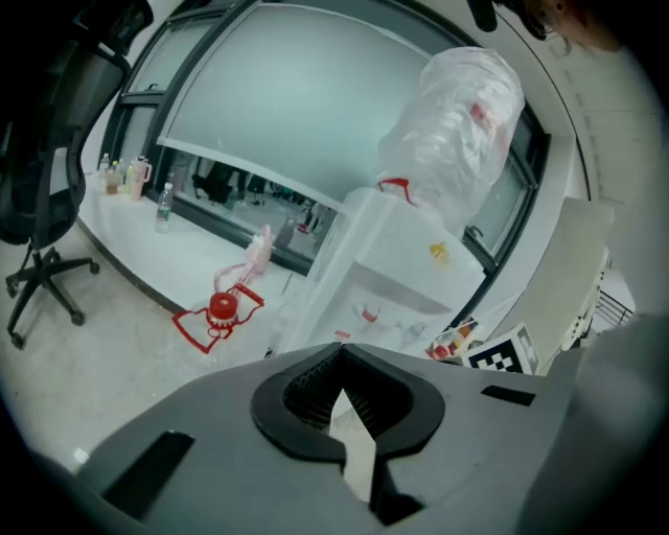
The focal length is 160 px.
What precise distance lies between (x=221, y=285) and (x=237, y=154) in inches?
27.12

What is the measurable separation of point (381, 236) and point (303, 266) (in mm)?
701

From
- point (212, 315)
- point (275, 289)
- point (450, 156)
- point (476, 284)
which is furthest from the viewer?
point (275, 289)

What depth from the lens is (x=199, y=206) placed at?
0.789 m

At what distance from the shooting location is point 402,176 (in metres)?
0.248

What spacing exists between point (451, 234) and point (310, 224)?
825 mm

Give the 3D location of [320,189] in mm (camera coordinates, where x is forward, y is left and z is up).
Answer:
(759, 91, 391)

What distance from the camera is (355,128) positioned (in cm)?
64.3

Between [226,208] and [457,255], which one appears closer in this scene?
[457,255]

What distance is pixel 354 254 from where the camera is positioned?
212mm

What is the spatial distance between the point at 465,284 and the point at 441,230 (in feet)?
0.411

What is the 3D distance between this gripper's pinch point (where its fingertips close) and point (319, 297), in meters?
0.135

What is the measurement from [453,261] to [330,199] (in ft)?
2.272

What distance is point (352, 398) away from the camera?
0.287ft

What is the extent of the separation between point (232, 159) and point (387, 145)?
83.3 cm

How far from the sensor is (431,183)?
22.8cm

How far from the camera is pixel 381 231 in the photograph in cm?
19.8

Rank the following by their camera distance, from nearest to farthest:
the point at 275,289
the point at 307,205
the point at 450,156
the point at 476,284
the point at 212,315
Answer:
the point at 450,156
the point at 476,284
the point at 212,315
the point at 275,289
the point at 307,205

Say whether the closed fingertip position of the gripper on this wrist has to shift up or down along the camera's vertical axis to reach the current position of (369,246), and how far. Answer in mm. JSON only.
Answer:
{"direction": "up", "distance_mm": 80}

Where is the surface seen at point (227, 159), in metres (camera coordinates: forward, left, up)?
(0.653, 0.598, 0.577)

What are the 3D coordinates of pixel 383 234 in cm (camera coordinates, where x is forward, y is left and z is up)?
(19.9, -5.8, 4.1)

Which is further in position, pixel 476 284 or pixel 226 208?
pixel 226 208

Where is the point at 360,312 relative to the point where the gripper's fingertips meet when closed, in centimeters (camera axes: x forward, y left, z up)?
(17.8, -3.3, -3.5)

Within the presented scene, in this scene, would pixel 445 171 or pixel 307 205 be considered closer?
pixel 445 171

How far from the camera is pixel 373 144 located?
0.681m

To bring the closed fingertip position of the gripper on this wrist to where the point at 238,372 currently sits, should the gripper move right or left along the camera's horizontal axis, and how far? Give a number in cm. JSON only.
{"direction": "left", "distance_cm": 5.4}

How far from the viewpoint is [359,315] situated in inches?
11.41
